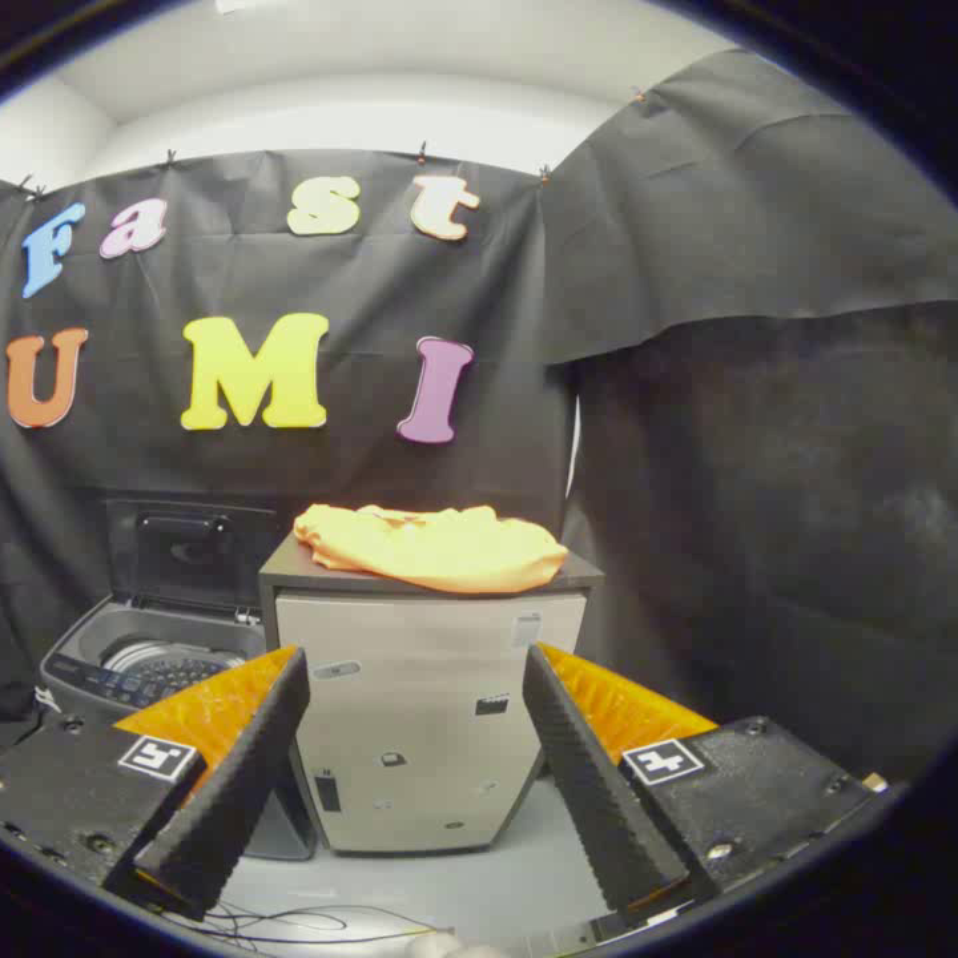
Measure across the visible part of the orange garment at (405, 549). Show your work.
True size ≈ 29.6 cm
Opposite edges: (305, 548), (568, 551)
Size in pixels = √((568 − 305)² + (551 − 548)²) = 263 px
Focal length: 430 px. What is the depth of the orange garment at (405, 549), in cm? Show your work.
Distance from the camera = focal length × true size / size in pixels = 430 × 29.6 / 263 = 48.4 cm
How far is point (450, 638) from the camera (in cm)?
44.6
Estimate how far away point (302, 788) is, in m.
0.464
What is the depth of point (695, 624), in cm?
61.2
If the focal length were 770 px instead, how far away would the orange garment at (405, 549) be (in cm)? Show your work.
Distance from the camera = focal length × true size / size in pixels = 770 × 29.6 / 263 = 86.7 cm
